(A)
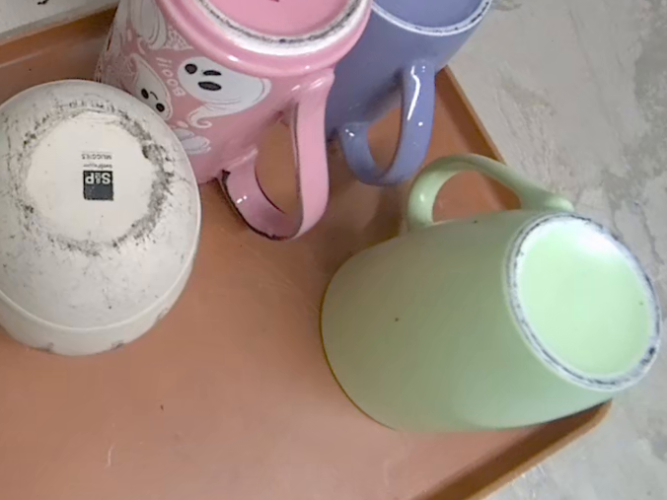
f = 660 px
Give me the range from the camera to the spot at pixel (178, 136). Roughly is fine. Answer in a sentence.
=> The spot at pixel (178, 136) sits about 277 millimeters away.
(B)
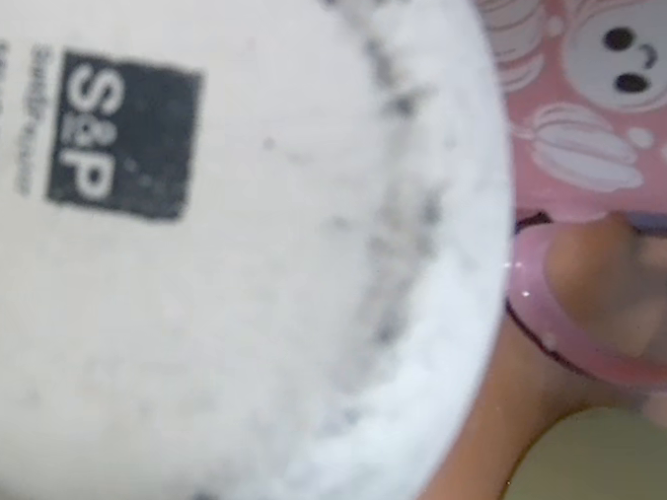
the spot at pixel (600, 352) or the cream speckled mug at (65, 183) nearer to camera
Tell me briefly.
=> Closer: the cream speckled mug at (65, 183)
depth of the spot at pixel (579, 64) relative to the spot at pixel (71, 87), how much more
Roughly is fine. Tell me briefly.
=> 110 millimeters, approximately.
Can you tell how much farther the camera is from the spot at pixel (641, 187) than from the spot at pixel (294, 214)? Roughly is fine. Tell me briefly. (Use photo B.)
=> Approximately 116 millimeters.
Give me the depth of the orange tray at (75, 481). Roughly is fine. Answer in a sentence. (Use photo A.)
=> That's 274 millimeters.
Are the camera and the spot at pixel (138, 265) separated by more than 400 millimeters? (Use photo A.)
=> Nope
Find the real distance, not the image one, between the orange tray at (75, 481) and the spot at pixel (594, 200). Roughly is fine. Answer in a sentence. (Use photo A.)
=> It's about 321 millimeters.
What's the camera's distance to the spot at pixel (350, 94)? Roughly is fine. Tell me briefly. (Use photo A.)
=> Close to 331 millimeters.
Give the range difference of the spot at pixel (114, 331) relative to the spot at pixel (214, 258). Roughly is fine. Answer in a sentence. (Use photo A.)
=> That's about -97 millimeters.
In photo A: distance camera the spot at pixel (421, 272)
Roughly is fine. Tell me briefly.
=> About 296 millimeters from the camera.
